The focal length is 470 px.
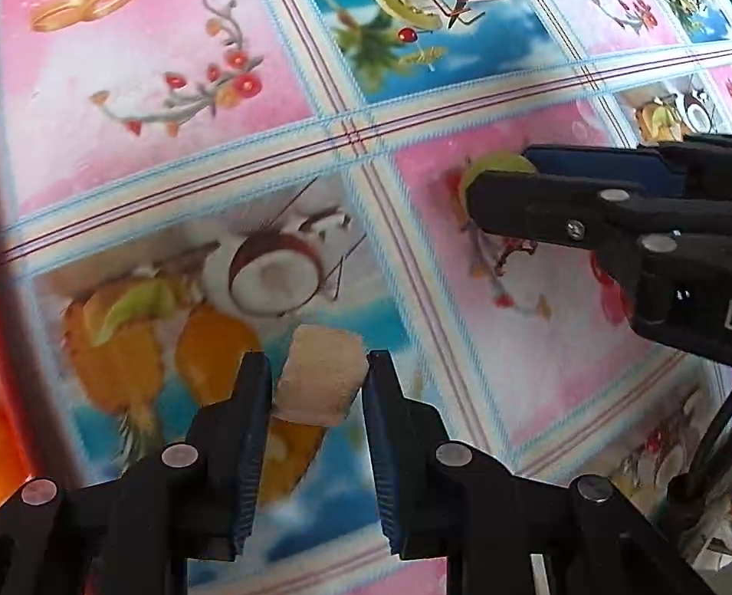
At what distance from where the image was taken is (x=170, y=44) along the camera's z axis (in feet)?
0.530

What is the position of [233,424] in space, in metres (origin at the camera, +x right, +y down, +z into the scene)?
(-0.026, 0.026, 0.089)

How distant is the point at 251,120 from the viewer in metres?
0.166

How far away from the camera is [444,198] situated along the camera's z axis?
18.1cm

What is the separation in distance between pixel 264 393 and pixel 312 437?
0.189ft

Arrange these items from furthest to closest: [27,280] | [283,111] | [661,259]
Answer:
[283,111] > [27,280] > [661,259]

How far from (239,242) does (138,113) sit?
6.6 cm

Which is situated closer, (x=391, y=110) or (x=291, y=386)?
(x=291, y=386)

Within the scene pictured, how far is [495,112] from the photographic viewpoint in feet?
0.638

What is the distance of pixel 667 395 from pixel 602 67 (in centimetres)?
17.7

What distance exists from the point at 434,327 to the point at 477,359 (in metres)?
0.021

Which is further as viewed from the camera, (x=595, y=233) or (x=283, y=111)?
(x=283, y=111)

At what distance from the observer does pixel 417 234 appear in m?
0.176

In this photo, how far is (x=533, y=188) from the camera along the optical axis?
11.6 centimetres

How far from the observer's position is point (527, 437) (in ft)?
0.576

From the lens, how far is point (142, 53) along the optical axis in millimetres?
158

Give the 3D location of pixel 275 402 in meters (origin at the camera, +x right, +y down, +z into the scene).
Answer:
(-0.022, 0.026, 0.113)

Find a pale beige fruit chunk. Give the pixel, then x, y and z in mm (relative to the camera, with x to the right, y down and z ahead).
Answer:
(321,376), at (-10, 19, 111)
